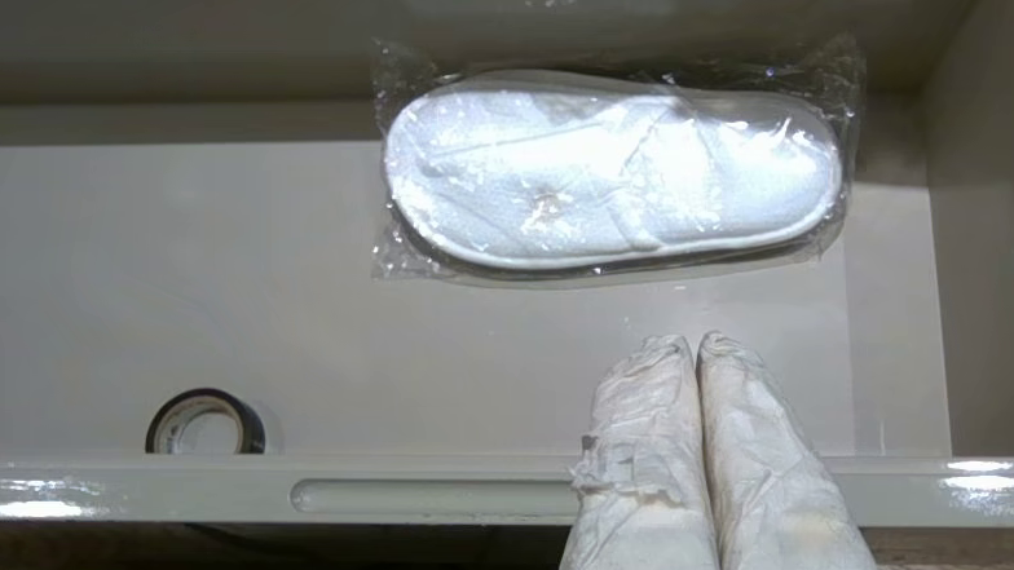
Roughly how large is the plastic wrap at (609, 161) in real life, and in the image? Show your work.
Real span ~ 28.3 cm
Opposite edges: (384, 165), (852, 157)
Apparent span = sqrt((852 - 384)**2 + (165 - 157)**2) = 468 px
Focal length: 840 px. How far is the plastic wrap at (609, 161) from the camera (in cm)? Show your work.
Depth = focal length * real span / apparent span = 840 * 28.3 / 468 = 50.8 cm
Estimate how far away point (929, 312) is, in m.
0.517
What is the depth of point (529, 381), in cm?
50.6
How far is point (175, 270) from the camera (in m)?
0.523
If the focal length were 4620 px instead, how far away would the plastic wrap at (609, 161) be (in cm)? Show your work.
Depth = focal length * real span / apparent span = 4620 * 28.3 / 468 = 279.4 cm
